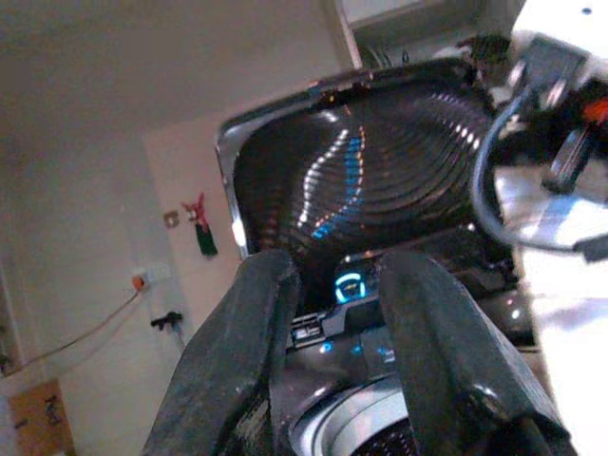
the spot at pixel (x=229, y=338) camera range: 2.5in
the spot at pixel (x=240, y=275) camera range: 3.3in
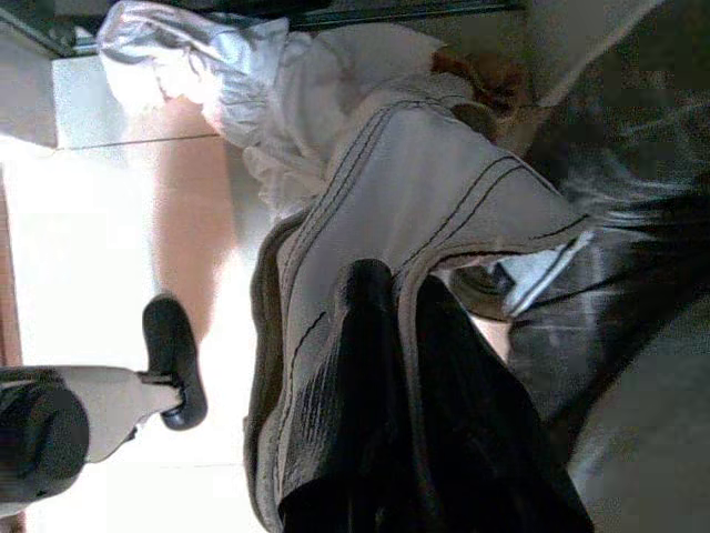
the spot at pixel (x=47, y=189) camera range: 25.7in
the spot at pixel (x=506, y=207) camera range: 4.5in
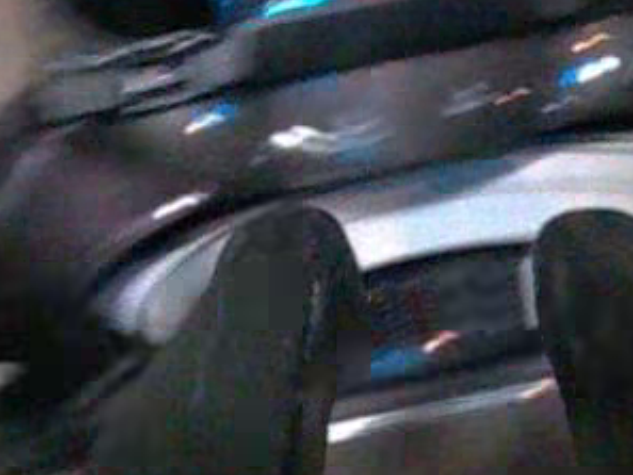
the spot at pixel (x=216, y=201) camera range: 24.3in
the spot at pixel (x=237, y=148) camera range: 25.0in
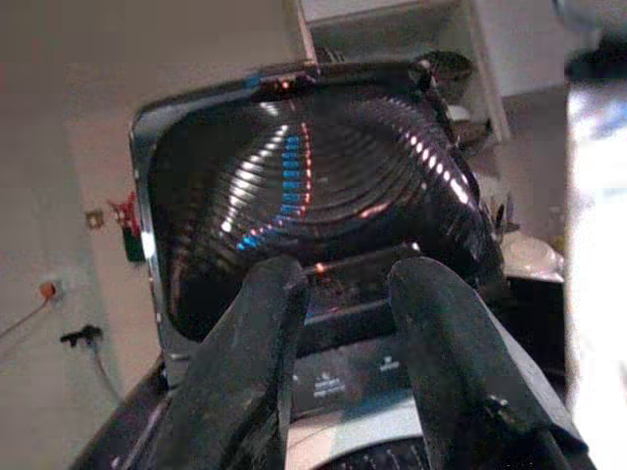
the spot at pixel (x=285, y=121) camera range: 22.4in
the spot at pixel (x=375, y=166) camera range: 22.3in
